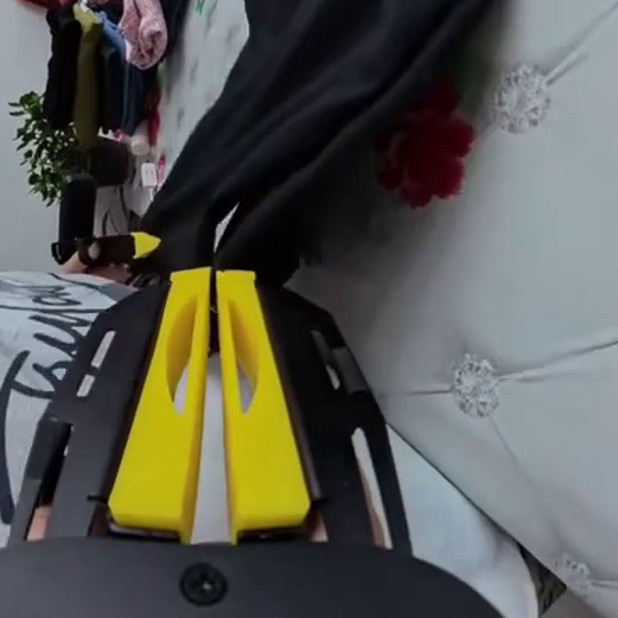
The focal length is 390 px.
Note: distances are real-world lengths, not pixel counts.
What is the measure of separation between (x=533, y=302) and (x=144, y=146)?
3.776ft

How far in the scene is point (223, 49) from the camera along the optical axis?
1.741 ft

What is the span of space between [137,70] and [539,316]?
1.06m

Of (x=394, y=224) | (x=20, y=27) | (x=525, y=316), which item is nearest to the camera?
(x=525, y=316)

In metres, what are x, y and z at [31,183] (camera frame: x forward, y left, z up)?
(1.179, 1.026, 0.481)

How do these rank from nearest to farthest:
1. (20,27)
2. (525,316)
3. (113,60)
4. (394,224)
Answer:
(525,316)
(394,224)
(113,60)
(20,27)

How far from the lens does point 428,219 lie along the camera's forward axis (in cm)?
27.2

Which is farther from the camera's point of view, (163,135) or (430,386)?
(163,135)

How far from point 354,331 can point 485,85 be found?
0.22 metres

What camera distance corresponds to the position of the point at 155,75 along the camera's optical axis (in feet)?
3.07

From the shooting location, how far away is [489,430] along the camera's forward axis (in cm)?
24.1

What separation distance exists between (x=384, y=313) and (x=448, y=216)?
0.10 meters

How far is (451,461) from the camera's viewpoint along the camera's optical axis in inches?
10.66

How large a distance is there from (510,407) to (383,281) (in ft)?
0.45

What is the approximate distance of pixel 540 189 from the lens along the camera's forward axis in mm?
200

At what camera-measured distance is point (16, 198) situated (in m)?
1.49

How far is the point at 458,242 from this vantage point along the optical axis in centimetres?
25.3

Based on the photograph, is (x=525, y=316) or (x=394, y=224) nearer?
(x=525, y=316)

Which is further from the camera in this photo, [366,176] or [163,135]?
[163,135]

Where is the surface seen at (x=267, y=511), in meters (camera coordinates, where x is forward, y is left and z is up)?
(0.064, 0.005, -0.035)

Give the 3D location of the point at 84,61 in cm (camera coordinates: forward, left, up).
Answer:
(79.1, 55.5, 66.2)

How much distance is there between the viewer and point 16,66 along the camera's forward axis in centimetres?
127.5

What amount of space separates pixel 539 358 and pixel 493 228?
0.256ft
